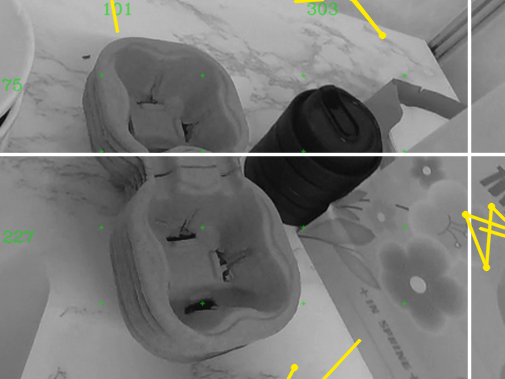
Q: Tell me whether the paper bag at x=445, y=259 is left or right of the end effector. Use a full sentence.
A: Compared with the jaws, the paper bag at x=445, y=259 is off to the right.
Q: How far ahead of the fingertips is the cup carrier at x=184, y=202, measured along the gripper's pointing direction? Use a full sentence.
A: The along-axis distance from the fingertips to the cup carrier at x=184, y=202 works out to 15.5 cm.
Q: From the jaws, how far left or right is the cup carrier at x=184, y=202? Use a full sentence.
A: The TCP must translate sideways to align with the cup carrier at x=184, y=202, by 5.7 cm left.
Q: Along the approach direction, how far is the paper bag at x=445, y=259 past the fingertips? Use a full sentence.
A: The remaining forward travel before the fingers are even with the paper bag at x=445, y=259 is 15.6 cm.
